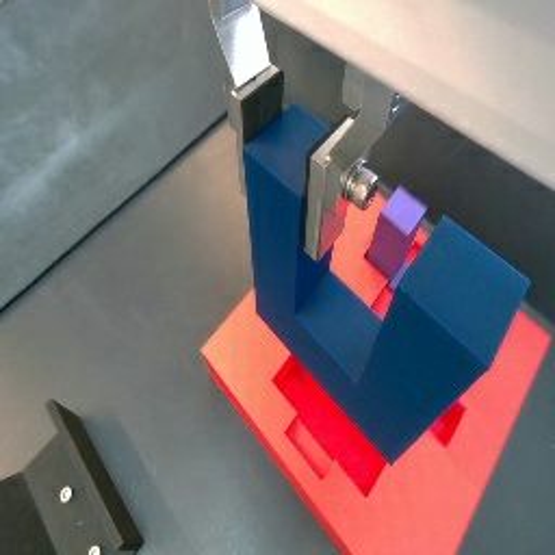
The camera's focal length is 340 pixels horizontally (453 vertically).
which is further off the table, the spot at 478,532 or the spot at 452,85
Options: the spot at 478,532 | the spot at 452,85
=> the spot at 452,85
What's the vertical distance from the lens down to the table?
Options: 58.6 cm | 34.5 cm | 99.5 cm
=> 34.5 cm
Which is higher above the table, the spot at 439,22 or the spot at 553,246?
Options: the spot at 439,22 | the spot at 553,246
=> the spot at 439,22
